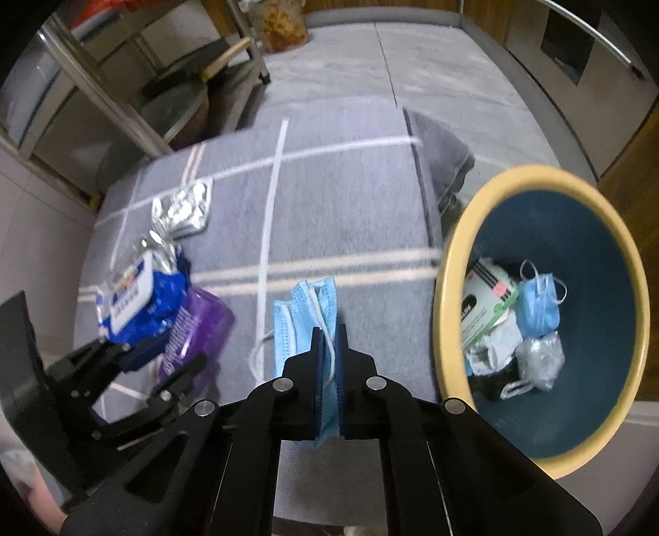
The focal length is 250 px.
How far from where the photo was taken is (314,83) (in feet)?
2.042

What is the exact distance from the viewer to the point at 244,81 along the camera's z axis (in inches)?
20.62

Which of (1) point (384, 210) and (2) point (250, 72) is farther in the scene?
(2) point (250, 72)

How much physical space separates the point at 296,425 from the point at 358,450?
124mm

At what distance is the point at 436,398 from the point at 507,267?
0.795ft

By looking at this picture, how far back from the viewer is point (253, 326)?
193 mm

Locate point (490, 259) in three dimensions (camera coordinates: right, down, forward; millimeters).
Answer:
(210, -18, 286)

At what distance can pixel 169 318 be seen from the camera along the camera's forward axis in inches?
7.59

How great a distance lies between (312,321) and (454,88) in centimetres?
78.8

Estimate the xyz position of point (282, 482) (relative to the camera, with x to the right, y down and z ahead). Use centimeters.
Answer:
(-3.9, 16.8, 15.0)

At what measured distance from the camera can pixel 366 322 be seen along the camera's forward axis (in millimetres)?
176

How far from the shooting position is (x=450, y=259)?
14.5 centimetres

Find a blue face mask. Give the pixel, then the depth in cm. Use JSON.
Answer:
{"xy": [304, 317], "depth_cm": 13.7}

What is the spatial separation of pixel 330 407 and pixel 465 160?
1.109 feet

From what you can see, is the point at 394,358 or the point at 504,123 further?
the point at 504,123

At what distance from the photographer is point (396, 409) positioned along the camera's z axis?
66mm

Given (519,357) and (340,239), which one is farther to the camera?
(519,357)

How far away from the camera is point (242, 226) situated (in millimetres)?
223
